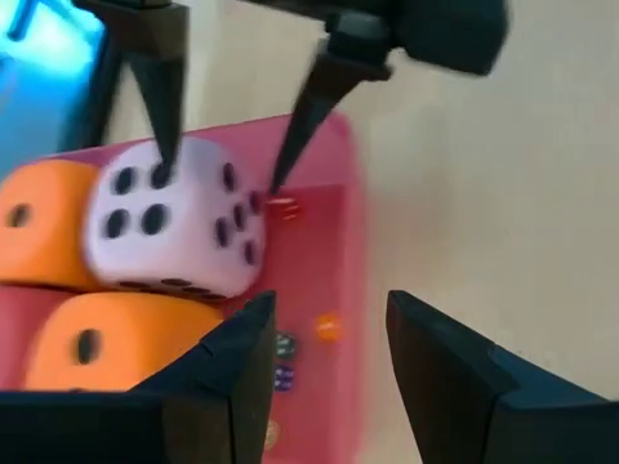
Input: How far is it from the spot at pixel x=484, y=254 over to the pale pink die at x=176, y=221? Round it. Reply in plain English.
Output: approx 6 inches
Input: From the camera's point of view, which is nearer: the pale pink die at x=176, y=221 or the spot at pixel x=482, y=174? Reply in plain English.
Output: The pale pink die at x=176, y=221 is closest.
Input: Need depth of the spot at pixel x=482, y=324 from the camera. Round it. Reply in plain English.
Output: 9 inches.
